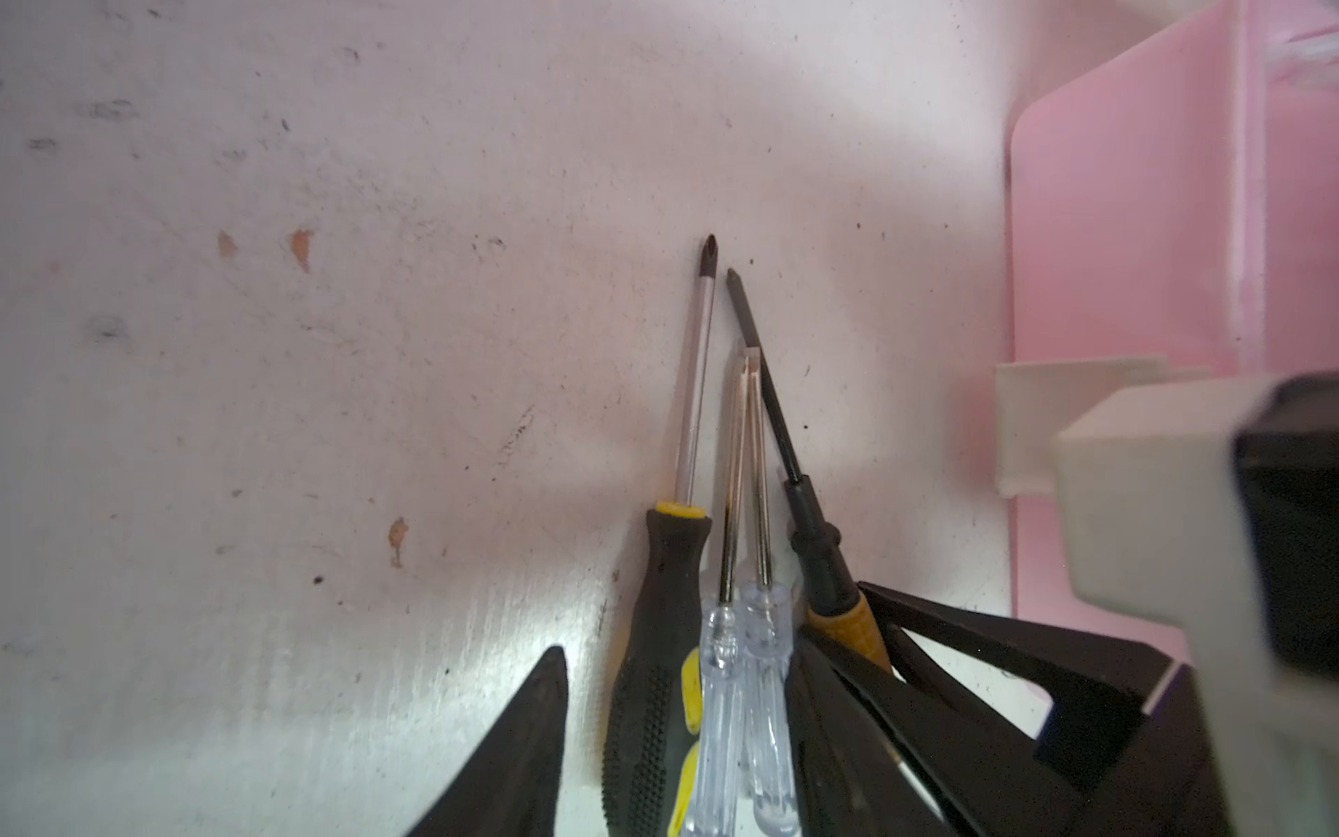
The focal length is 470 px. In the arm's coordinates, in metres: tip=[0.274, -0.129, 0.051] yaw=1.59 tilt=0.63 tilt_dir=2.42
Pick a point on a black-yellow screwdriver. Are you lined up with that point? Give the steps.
Black-yellow screwdriver: pixel (653, 653)
Where the gripper would land if lowered straight down: (602, 600)
Gap right in the picture ≈ 0.008 m
Gap up in the picture ≈ -0.008 m
Picture right, in the arm's axes = (cos(yaw), sin(yaw)) = (cos(1.59), sin(1.59)) = (-0.019, 1.000)
Picture up, in the arm's axes = (-sin(yaw), cos(yaw)) = (-1.000, -0.019)
Move = gap right × picture right + gap up × picture up = 0.008 × (-0.019, 1.000) + (-0.008) × (-1.000, -0.019) = (0.008, 0.008) m
Goal = tip + move = (0.274, -0.129) + (0.008, 0.008) = (0.282, -0.121) m
Length of the move = √(0.008² + 0.008²) = 0.011 m
Lined up (within 0.02 m)? 0.011 < 0.02, so yes
